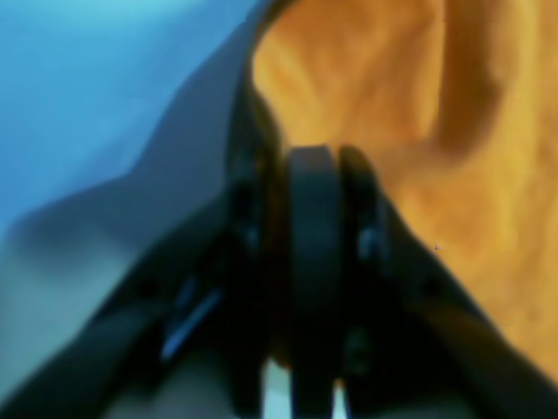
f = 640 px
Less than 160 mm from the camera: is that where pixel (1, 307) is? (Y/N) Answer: Y
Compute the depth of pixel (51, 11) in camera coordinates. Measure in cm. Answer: It's roughly 12.2 cm from the lens.
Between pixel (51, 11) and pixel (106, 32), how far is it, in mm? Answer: Just about 10 mm.
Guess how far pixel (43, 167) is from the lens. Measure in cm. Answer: That's 12.2 cm.
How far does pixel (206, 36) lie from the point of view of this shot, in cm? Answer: Around 13.4 cm.
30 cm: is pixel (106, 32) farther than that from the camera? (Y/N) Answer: N
